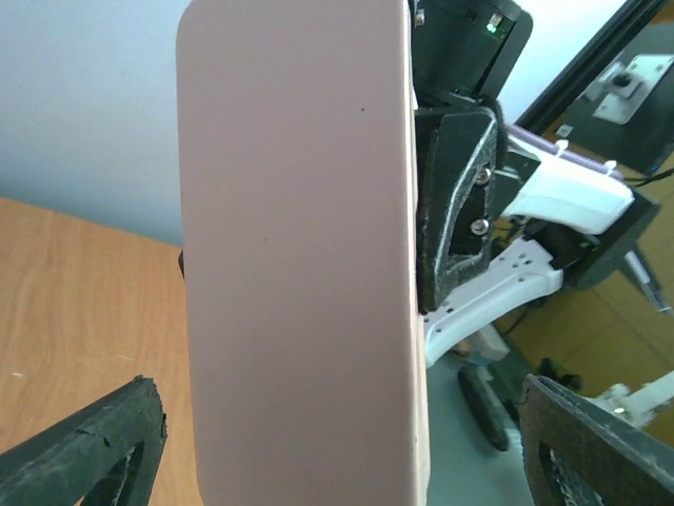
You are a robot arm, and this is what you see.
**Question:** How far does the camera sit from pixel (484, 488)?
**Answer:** approximately 24.1 in

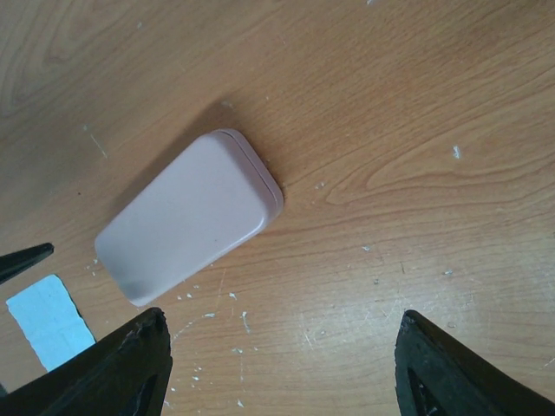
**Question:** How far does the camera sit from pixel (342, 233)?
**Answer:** approximately 8.4 in

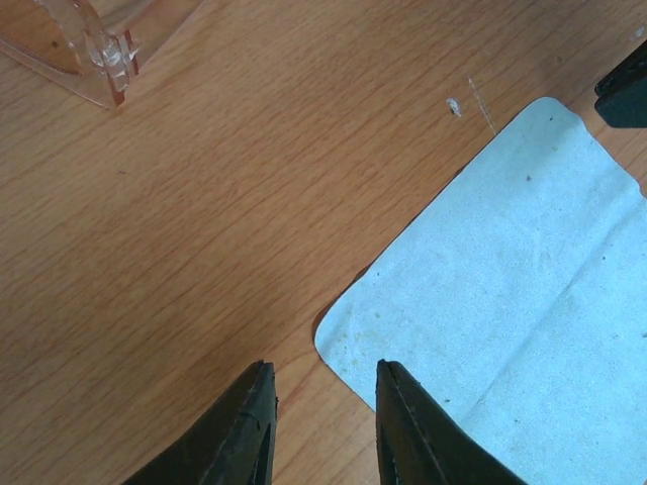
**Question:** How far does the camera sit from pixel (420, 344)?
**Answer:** approximately 5.5 in

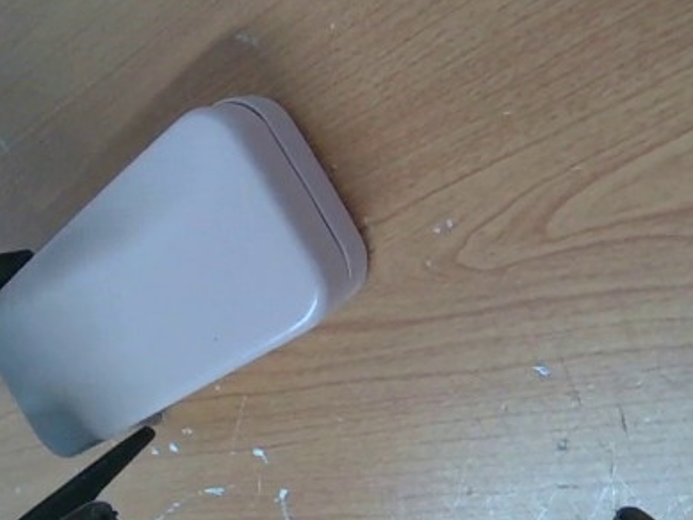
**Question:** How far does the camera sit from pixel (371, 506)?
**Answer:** approximately 9.3 in

